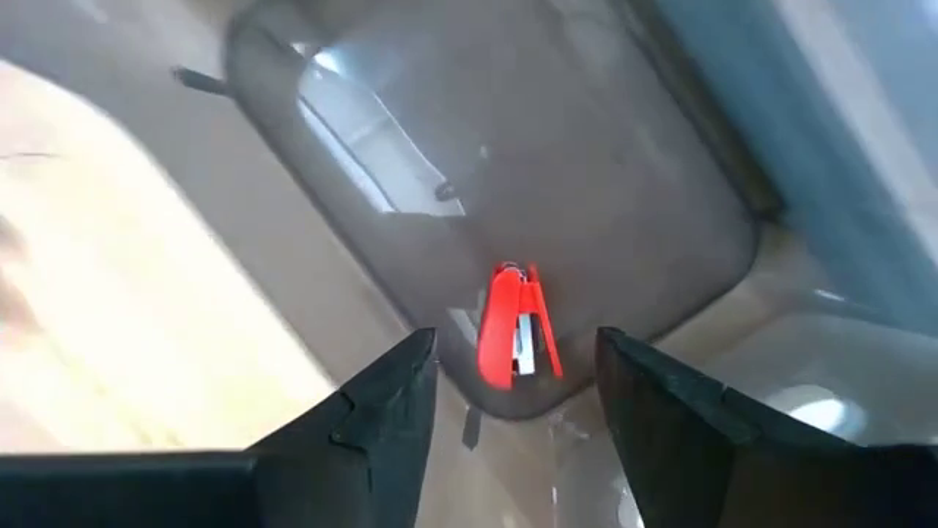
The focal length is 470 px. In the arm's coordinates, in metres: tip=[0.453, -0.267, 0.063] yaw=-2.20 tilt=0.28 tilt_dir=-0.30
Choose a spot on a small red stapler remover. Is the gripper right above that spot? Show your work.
Small red stapler remover: pixel (516, 302)
Going straight down, the gripper lands at: (521, 314)
Error right in the image ≈ -0.002 m
Error up in the image ≈ 0.004 m
Image right, in the arm's axes = (cos(yaw), sin(yaw)) = (cos(-2.20), sin(-2.20)) = (-0.589, -0.808)
Image up, in the arm's axes = (-sin(yaw), cos(yaw)) = (0.808, -0.589)
Move = error right × image right + error up × image up = -0.002 × (-0.589, -0.808) + 0.004 × (0.808, -0.589) = (0.004, -0.001) m
Goal = tip + move = (0.453, -0.267) + (0.004, -0.001) = (0.457, -0.268) m
Distance to move = √(0.004² + (-0.001)²) = 0.004 m
Lined up (within 0.02 m)? 0.004 < 0.02, so yes
